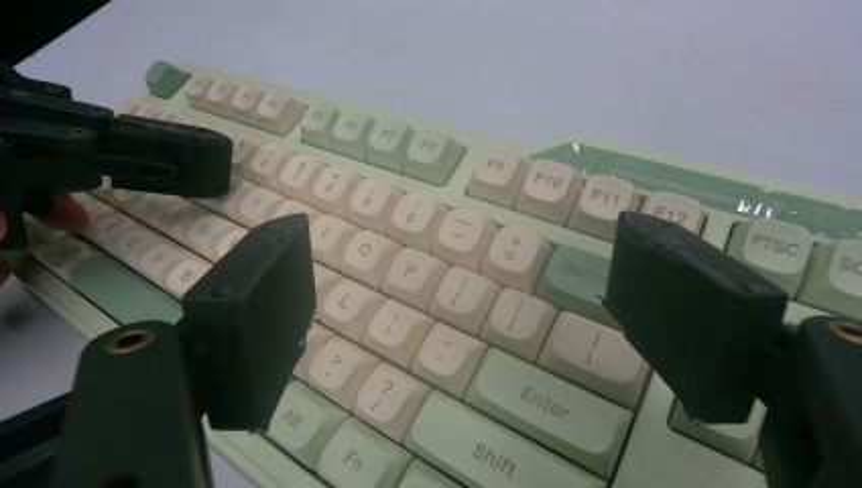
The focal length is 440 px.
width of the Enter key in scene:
17 millimeters.
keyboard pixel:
(529, 184)
